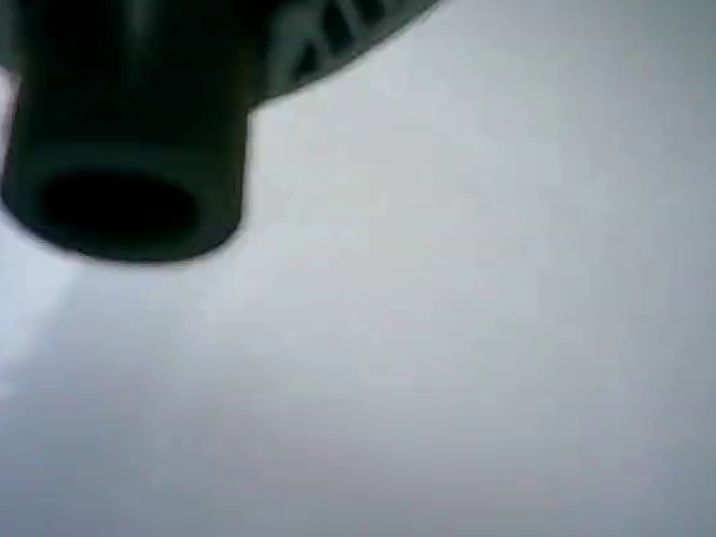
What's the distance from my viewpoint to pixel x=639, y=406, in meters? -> 0.202
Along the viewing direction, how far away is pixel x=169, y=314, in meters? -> 0.193
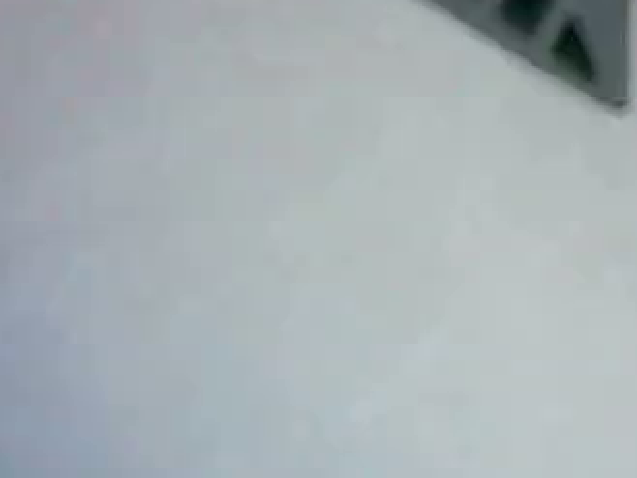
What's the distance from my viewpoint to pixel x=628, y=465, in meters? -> 0.163
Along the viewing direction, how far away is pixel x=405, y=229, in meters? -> 0.192
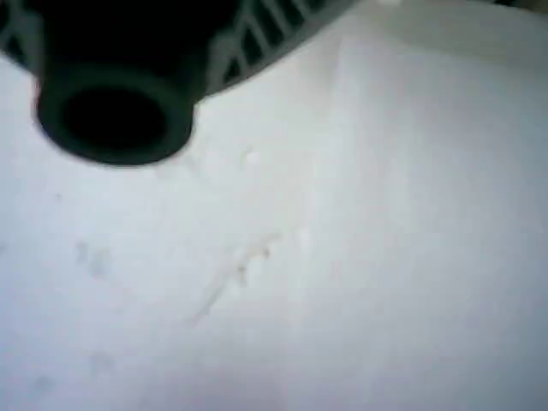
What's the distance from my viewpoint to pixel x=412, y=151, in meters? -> 0.219
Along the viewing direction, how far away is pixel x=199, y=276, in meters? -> 0.227
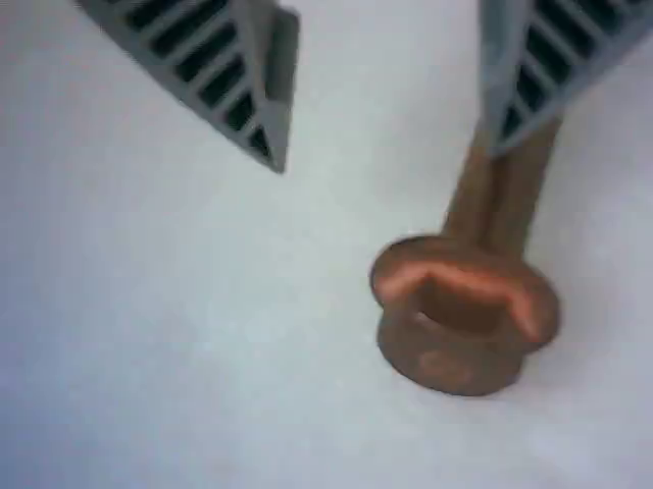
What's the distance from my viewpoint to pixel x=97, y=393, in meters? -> 0.151
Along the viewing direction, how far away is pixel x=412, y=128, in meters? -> 0.136
